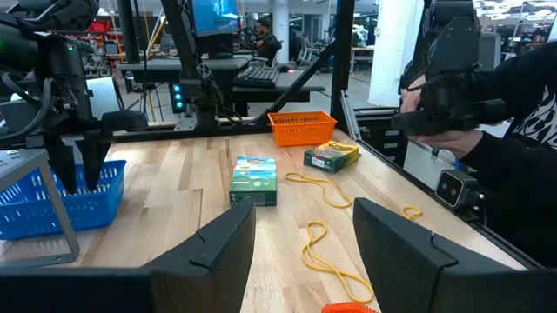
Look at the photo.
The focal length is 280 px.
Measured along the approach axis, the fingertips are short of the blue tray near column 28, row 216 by 20.2 cm.
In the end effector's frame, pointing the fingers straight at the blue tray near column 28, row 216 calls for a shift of 32.3 cm left and 12.8 cm down.
